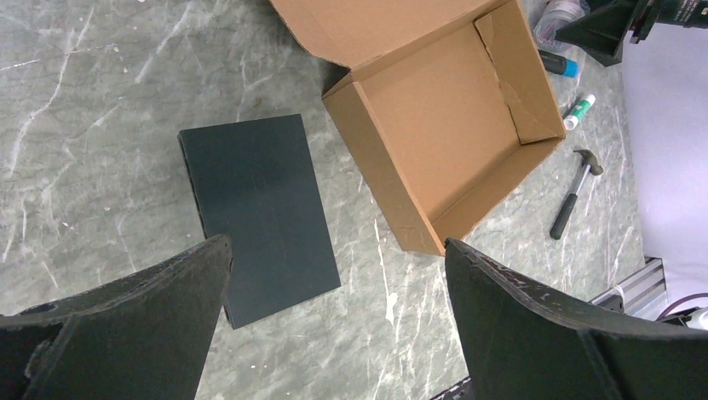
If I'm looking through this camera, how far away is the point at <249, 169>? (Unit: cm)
29.6 cm
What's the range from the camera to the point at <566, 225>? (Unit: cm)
56.9 cm
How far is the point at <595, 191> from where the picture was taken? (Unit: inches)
24.3 in
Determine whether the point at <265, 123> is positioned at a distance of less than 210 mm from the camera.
no
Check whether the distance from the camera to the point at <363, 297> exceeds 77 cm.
no
